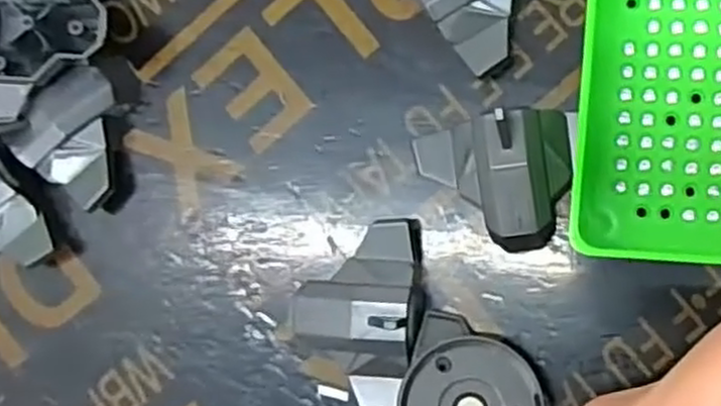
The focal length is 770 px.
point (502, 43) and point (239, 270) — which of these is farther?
point (239, 270)

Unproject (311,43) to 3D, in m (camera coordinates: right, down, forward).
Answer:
(-0.014, -0.053, 0.265)

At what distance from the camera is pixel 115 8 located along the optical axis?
28.6cm

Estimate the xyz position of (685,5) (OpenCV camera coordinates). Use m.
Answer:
(0.097, -0.059, 0.215)

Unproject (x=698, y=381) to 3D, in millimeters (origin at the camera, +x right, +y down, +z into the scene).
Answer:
(77, 41, 162)

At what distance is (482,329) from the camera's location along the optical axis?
0.794 feet

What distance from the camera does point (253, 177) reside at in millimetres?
272

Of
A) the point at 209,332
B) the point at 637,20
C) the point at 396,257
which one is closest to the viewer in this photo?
the point at 637,20

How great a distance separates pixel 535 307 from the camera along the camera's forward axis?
237 mm

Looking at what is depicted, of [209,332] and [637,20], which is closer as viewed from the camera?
[637,20]

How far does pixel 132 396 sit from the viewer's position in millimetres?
279

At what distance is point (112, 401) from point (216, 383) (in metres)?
0.037

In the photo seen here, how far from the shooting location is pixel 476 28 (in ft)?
0.786

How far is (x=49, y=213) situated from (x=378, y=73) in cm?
12.0

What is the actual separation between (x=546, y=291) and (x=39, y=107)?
0.173 metres

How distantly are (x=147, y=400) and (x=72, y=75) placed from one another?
0.357ft

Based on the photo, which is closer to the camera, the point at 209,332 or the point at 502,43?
the point at 502,43

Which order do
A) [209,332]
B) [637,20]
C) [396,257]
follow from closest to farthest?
[637,20], [396,257], [209,332]

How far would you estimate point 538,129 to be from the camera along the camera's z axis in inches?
8.92

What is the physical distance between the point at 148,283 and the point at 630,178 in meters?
0.165

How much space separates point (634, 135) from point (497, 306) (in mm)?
69

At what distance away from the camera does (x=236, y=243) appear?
27.1cm

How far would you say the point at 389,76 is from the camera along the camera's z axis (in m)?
0.257
